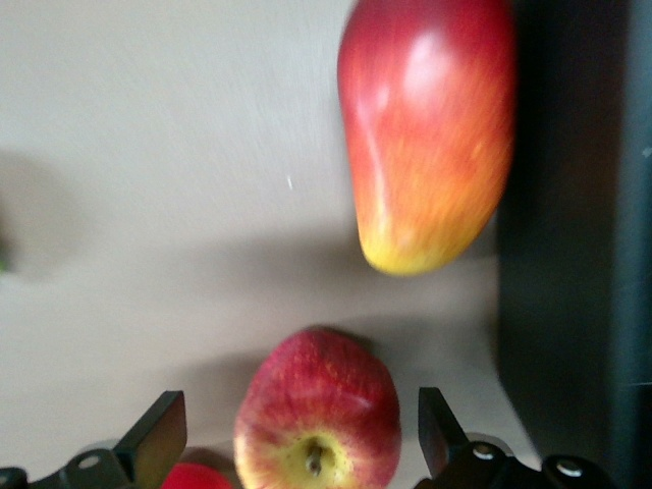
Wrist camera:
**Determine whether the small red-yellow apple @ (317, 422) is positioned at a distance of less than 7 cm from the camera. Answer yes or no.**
No

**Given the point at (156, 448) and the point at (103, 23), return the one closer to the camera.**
point at (156, 448)

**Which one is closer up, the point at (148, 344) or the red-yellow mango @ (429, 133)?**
red-yellow mango @ (429, 133)

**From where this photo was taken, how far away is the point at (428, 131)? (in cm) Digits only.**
12.7

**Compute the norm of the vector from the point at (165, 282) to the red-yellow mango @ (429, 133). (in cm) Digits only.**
14.2

